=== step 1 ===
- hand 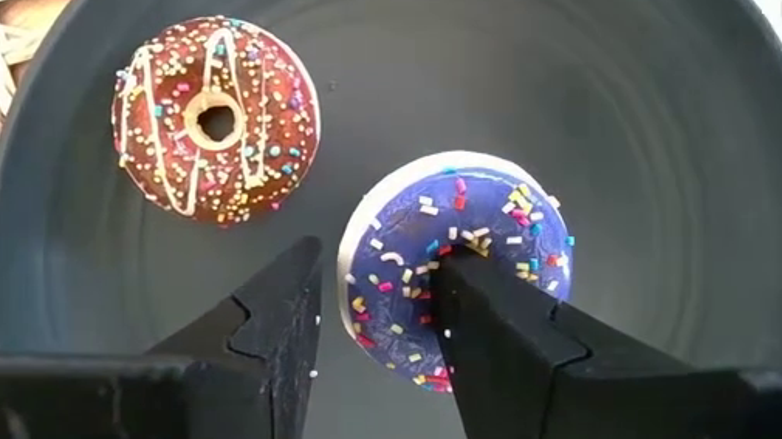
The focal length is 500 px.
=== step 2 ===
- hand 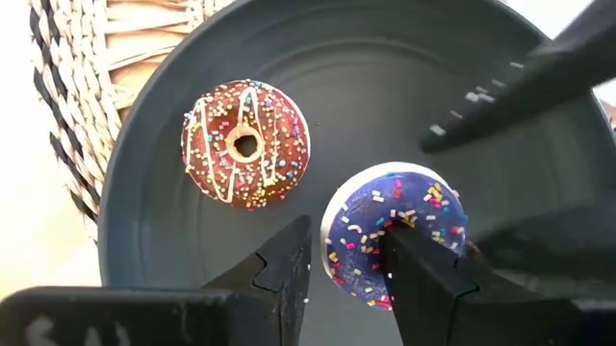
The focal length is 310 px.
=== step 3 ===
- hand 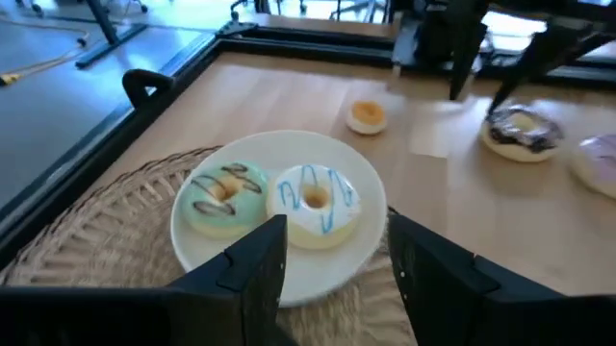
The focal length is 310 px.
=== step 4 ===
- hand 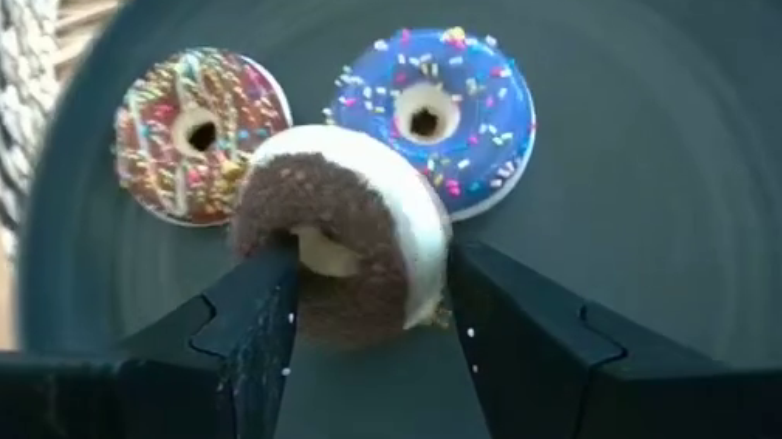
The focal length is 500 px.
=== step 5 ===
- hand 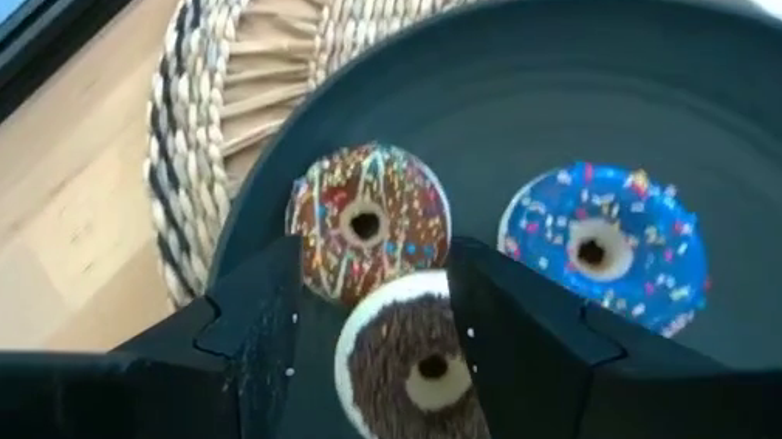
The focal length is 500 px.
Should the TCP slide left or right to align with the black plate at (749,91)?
Right.
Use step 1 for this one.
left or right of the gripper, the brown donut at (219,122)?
Left.
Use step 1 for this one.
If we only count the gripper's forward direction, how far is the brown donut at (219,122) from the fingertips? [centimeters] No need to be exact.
Around 2 cm.
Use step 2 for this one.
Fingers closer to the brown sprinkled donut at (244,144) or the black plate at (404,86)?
The brown sprinkled donut.
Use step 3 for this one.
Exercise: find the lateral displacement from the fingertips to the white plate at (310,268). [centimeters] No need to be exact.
Left: 1 cm.
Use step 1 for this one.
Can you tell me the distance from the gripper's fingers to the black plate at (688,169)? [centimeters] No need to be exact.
Around 10 cm.
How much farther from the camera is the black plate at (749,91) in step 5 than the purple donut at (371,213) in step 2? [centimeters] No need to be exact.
4 cm.
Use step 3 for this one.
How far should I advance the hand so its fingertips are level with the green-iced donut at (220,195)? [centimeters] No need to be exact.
Around 17 cm.
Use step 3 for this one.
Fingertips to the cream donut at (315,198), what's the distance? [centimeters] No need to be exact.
Around 16 cm.
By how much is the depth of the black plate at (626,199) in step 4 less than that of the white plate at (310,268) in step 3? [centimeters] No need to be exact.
14 cm.
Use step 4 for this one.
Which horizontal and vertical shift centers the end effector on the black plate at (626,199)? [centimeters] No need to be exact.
Right: 6 cm, up: 1 cm.
